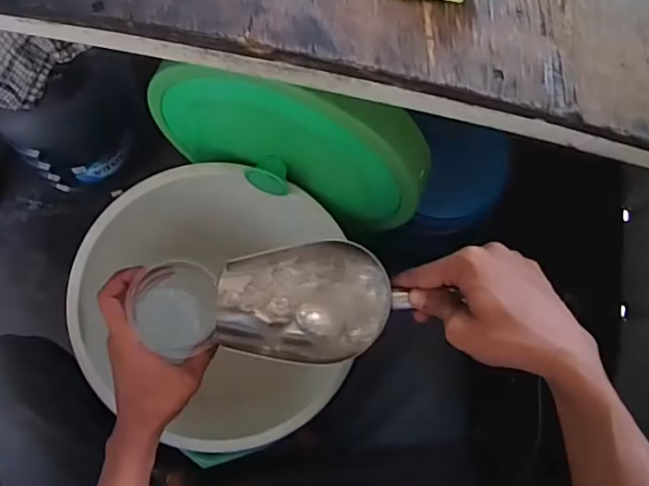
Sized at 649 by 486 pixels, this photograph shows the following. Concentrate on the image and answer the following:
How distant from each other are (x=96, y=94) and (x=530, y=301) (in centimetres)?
76.2

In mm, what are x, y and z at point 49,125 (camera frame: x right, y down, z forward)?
(-429, -176, 803)

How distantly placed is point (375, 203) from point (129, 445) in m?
0.38

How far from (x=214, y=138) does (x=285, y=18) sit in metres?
0.36

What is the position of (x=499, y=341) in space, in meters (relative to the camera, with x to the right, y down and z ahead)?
(0.110, 0.064, 0.344)

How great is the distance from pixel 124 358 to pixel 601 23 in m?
0.47

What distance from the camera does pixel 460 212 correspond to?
802 millimetres

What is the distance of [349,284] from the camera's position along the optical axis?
451mm

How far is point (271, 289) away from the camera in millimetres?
456

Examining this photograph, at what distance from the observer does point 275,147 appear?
64.3 cm

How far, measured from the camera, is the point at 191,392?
462 millimetres

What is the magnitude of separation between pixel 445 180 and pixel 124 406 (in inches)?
22.76

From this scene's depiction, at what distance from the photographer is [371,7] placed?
35.6 centimetres

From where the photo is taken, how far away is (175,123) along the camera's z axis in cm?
68.9

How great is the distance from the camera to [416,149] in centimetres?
59.1

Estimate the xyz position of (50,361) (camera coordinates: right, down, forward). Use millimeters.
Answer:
(-295, 143, 574)

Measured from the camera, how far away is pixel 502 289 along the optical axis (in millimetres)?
344
